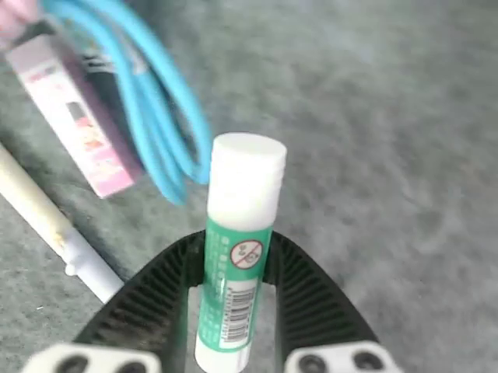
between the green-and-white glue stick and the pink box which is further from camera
pink box

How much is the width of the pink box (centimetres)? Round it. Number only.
2

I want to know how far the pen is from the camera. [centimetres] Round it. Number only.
16

